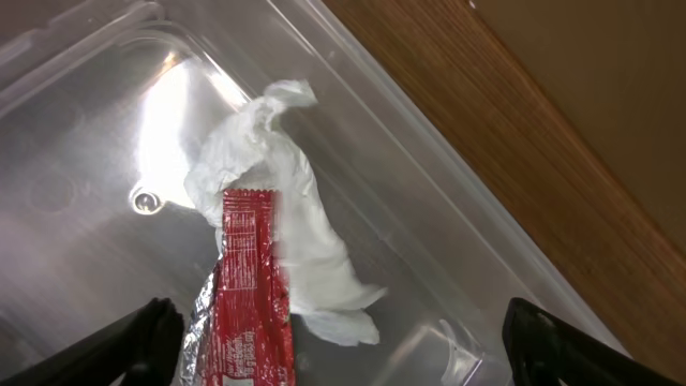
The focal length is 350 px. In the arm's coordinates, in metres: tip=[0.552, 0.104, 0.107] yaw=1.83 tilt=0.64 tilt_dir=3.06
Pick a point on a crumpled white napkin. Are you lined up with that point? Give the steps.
Crumpled white napkin: at (285, 204)
Spot straight below the gripper: (302, 284)
Error right in the picture ~ -0.010 m
Error up in the picture ~ 0.039 m
Picture right, in the arm's axes = (cos(yaw), sin(yaw)) = (cos(1.83), sin(1.83)) = (-0.256, 0.967)
Picture up, in the arm's axes = (-sin(yaw), cos(yaw)) = (-0.967, -0.256)
Move = error right * picture right + error up * picture up = -0.010 * (-0.256, 0.967) + 0.039 * (-0.967, -0.256) = (-0.035, -0.020) m
New position = tip + move = (0.552, 0.104) + (-0.035, -0.020) = (0.517, 0.084) m
Length of the move = sqrt((-0.035)**2 + (-0.020)**2) = 0.040 m
Lined up (within 0.02 m)? 0.040 >= 0.02, so no
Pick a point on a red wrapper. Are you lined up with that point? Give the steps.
Red wrapper: at (255, 290)
Spot straight below the gripper: (302, 284)
Error right in the picture ~ -0.023 m
Error up in the picture ~ -0.002 m
Picture right, in the arm's axes = (cos(yaw), sin(yaw)) = (cos(1.83), sin(1.83)) = (-0.256, 0.967)
Picture up, in the arm's axes = (-sin(yaw), cos(yaw)) = (-0.967, -0.256)
Move = error right * picture right + error up * picture up = -0.023 * (-0.256, 0.967) + (-0.002) * (-0.967, -0.256) = (0.008, -0.022) m
New position = tip + move = (0.552, 0.104) + (0.008, -0.022) = (0.560, 0.082) m
Length of the move = sqrt(0.008**2 + (-0.022)**2) = 0.023 m
Lined up (within 0.02 m)? 0.023 >= 0.02, so no
